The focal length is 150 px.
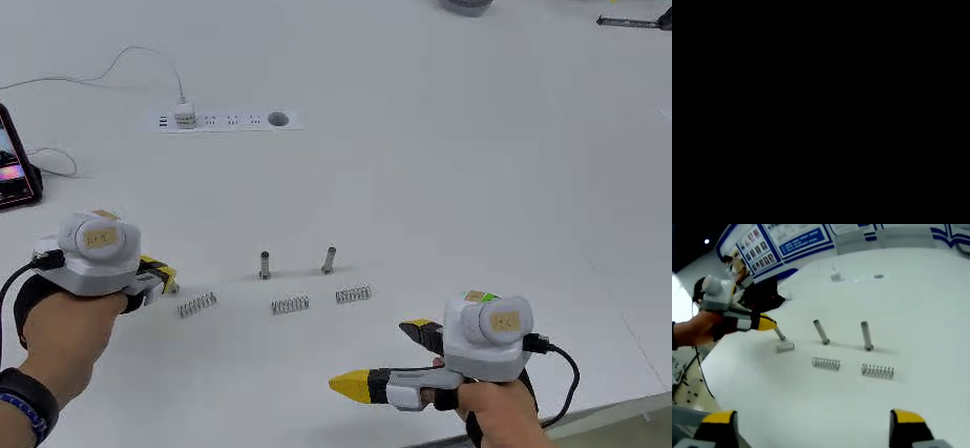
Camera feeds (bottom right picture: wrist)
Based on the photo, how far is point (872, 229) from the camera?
1.520 meters

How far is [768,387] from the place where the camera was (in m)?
0.265

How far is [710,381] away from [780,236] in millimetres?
2743

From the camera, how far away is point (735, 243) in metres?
2.611

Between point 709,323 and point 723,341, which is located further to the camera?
point 723,341

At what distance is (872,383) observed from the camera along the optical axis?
7.72 inches

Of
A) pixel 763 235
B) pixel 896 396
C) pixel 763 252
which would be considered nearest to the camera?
pixel 896 396

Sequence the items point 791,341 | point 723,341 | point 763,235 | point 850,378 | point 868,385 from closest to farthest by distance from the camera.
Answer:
1. point 868,385
2. point 850,378
3. point 791,341
4. point 723,341
5. point 763,235

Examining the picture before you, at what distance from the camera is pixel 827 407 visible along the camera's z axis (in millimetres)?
193

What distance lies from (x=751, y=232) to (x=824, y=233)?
170.8 cm

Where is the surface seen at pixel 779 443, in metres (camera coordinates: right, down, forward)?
(-0.061, 0.161, 0.166)

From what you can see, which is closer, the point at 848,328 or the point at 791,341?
the point at 848,328

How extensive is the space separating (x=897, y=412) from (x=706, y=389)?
2.562m

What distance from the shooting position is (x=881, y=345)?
0.242 metres

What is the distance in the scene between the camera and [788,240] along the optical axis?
220.9 centimetres

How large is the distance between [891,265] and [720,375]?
2.585 ft

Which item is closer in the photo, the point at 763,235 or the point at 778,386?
the point at 778,386

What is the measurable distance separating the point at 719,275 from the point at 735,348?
4.444m

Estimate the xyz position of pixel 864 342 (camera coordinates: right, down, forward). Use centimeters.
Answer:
(7.5, 1.1, 24.1)

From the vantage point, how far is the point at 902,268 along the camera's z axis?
46.1cm

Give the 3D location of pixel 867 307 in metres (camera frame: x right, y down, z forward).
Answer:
(0.119, -0.074, 0.346)

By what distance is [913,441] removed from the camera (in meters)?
0.055

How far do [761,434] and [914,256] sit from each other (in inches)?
35.18
